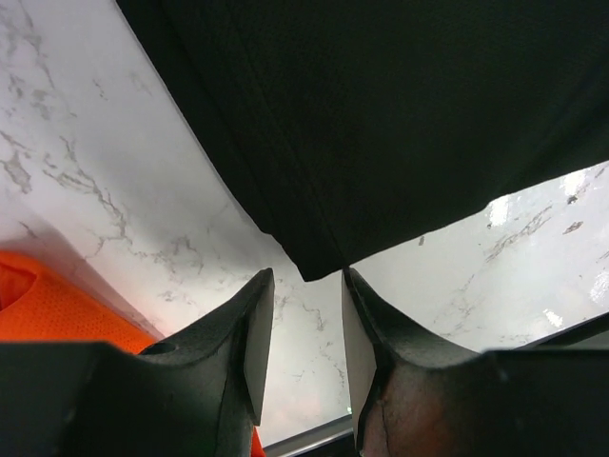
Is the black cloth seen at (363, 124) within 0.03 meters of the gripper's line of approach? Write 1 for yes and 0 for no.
0

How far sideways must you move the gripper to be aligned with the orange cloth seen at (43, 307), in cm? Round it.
Left by 8 centimeters

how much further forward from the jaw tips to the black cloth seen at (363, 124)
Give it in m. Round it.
About 0.02 meters

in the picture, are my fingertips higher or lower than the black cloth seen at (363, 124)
Lower

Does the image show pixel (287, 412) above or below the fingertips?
Below

